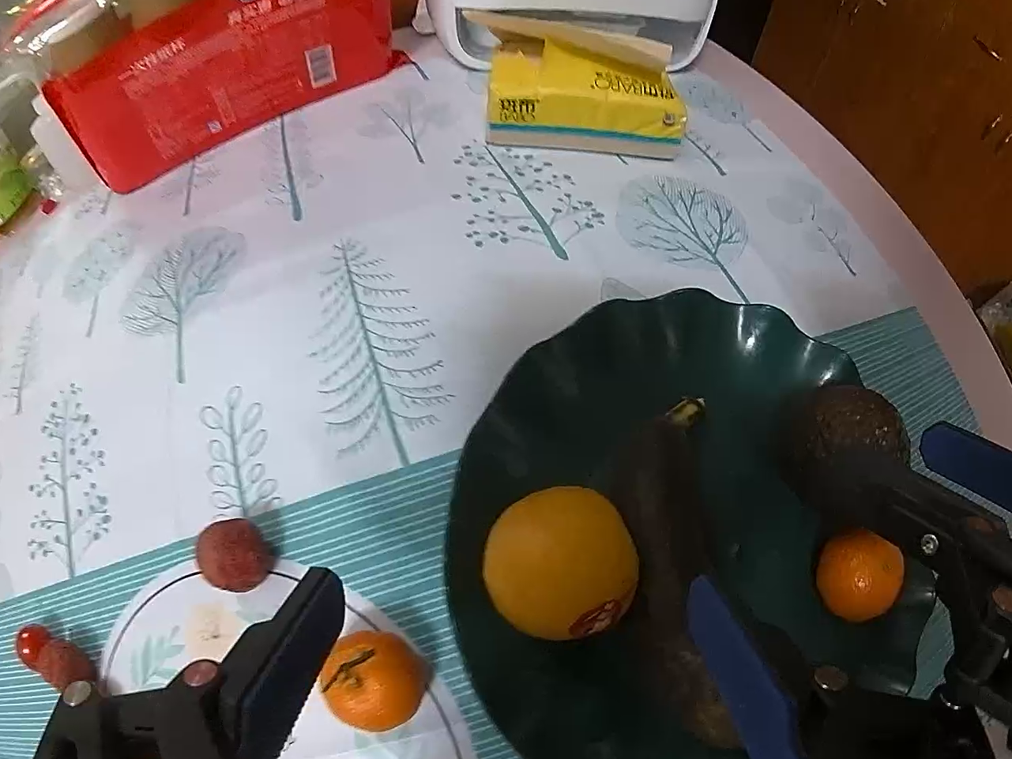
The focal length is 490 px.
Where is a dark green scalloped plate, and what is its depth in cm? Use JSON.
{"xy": [672, 353], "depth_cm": 21.5}
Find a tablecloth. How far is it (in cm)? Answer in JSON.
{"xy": [356, 290], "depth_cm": 23.9}
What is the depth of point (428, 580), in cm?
19.0
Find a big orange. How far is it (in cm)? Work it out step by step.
Location: (559, 562)
Edges: (486, 590), (633, 541)
Size in the image = √((633 − 486)² + (590 − 541)²) = 155 px
Real size ≈ 5.0 cm
Distance = focal length × real size / size in the image = 490 × 5.0 / 155 = 15.8 cm
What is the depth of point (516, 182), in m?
0.272
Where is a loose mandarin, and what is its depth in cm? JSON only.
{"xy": [372, 681], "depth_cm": 14.6}
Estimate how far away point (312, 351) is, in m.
0.225
